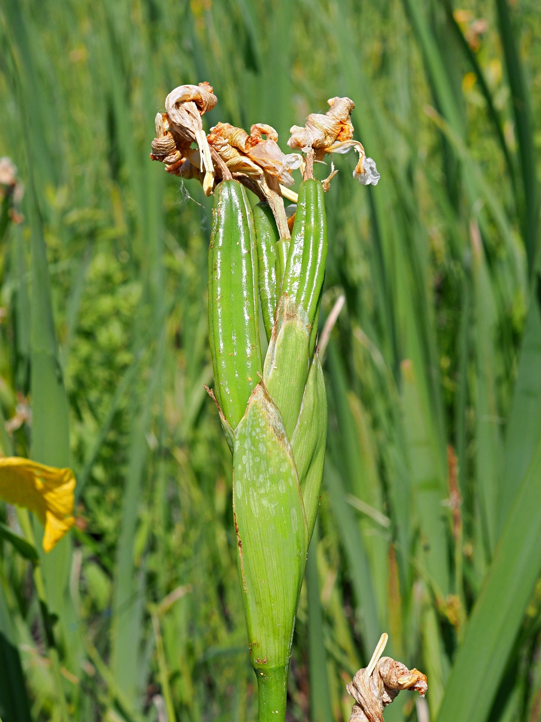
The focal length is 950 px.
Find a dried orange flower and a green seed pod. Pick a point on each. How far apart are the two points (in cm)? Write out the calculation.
Dried orange flower: pixel (185, 133), depth ≈ 22.2 cm
Green seed pod: pixel (232, 299), depth ≈ 20.3 cm
Offset in the image plane ≈ 4.2 cm
Depth offset = 22.2 − 20.3 = 1.9 cm
Total distance = √(offset in the image plane² + depth offset²) = √(4.2² + 1.9²) = 4.6 cm
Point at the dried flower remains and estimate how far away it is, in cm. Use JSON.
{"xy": [334, 138], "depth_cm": 22.7}
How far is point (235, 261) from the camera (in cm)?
20.6
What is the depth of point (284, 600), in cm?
19.5
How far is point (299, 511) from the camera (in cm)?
19.7
